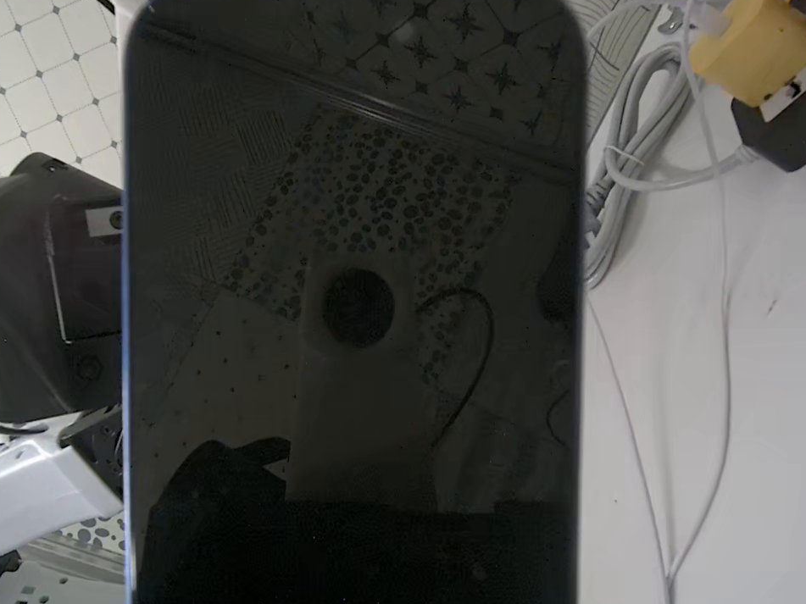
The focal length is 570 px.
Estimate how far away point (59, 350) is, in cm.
19.4
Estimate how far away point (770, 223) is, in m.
0.321
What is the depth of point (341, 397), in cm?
8.5
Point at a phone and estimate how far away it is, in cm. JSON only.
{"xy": [350, 207], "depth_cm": 8.4}
